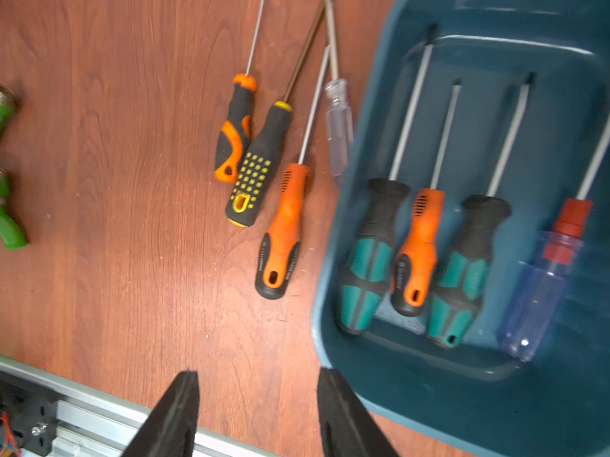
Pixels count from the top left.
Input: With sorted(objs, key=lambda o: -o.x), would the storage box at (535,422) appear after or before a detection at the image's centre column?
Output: Before.
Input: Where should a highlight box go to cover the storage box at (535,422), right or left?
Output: Right.
